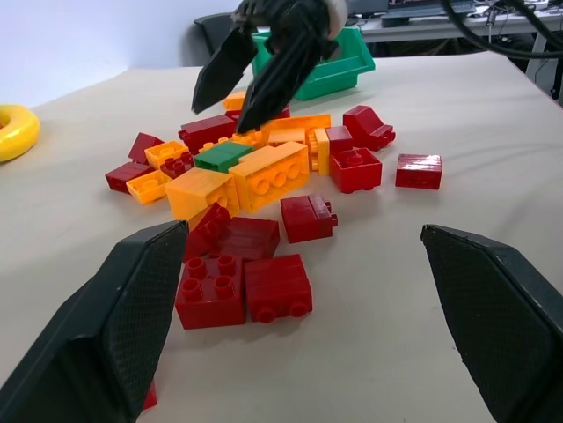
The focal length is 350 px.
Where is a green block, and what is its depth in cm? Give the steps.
Location: (220, 158)
Edges: (203, 168), (246, 145)
Apparent size = √((246 - 203)² + (168 - 145)²) = 49 px
Real size ≈ 4.0 cm
Distance = focal length × real size / apparent size = 350 × 4.0 / 49 = 28.6 cm
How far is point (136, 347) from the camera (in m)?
0.067
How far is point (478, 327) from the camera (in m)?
0.076
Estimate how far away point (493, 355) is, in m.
0.071
